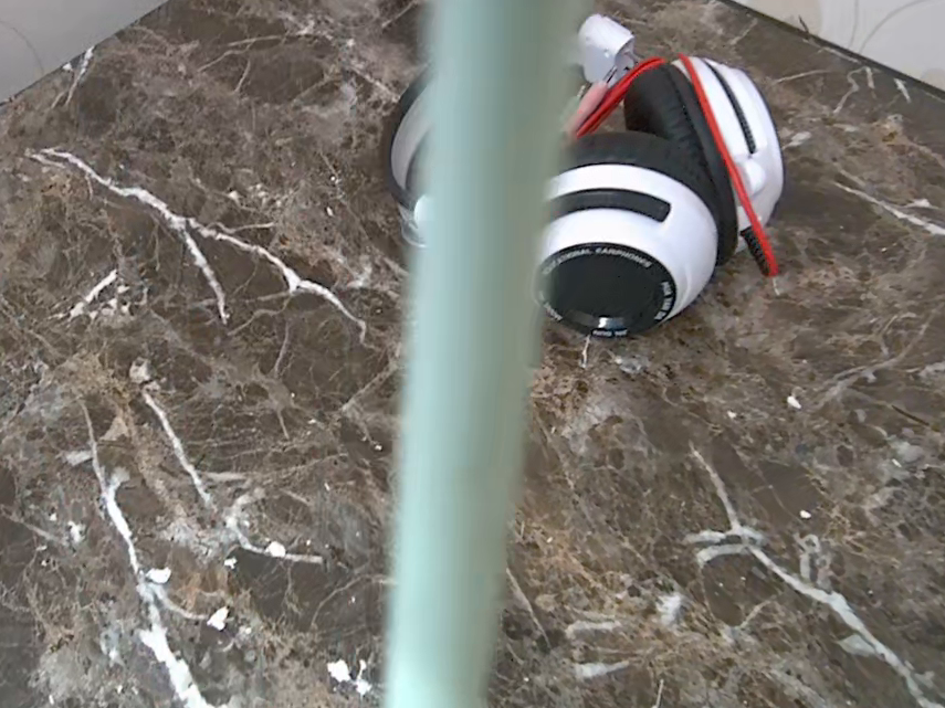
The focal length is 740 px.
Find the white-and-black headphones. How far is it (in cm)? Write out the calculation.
Pixel: (669, 187)
Edge pixels: (650, 327), (686, 57)
Apparent size = sqrt((686 - 650)^2 + (327 - 57)^2) = 272 px
Real size ≈ 12.6 cm
Distance from the camera = focal length * real size / apparent size = 740 * 12.6 / 272 = 34.3 cm
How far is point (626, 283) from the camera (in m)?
0.345
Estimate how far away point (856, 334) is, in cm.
38.6
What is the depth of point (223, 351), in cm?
42.8
